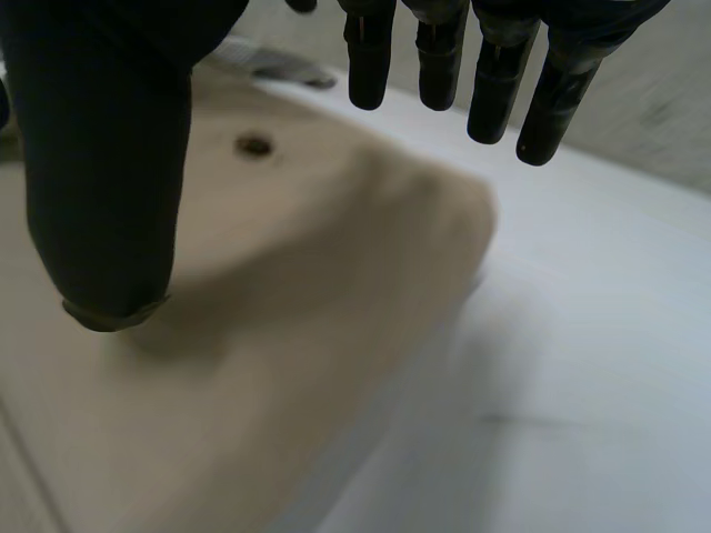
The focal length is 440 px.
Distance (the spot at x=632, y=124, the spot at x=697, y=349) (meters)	0.398
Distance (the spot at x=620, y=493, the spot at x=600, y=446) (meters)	0.020
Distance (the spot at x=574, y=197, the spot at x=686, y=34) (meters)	0.249
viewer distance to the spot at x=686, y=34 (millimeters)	485
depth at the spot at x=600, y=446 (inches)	7.3
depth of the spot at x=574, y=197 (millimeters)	431
